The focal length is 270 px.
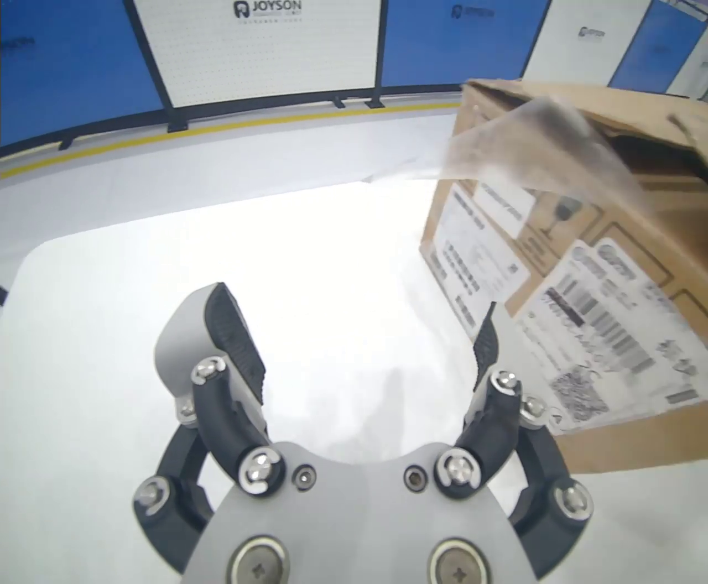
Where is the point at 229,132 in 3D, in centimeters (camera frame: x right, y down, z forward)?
(-89.8, -109.8, 176.0)

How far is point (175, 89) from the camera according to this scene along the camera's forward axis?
5.336 feet

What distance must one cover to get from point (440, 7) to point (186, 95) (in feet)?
6.278

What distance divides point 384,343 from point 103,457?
0.236 meters

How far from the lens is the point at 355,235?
1.052ft

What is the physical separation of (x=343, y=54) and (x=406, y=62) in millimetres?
527

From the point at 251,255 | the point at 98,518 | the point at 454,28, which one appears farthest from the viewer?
the point at 454,28

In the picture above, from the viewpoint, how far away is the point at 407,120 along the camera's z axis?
202.6 centimetres

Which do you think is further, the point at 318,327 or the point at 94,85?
the point at 94,85

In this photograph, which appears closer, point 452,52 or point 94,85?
point 94,85

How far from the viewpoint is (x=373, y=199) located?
1.185ft

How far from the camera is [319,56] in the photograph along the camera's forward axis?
179.0 cm

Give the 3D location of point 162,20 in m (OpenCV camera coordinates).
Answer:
(-1.139, -1.555, 1.343)

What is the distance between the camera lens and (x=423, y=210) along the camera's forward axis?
35.9 centimetres

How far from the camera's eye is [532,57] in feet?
7.519

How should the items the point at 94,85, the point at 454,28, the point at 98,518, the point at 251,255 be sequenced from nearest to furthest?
the point at 98,518
the point at 251,255
the point at 94,85
the point at 454,28

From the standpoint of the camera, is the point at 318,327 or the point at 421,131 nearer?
the point at 318,327

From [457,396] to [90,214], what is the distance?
5.957 feet

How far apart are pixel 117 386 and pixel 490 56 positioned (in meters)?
3.218

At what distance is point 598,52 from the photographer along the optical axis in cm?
242.7

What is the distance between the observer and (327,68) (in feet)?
6.111

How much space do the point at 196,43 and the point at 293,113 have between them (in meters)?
0.704

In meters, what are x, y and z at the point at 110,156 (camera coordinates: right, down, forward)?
(-1.550, -0.839, 1.525)
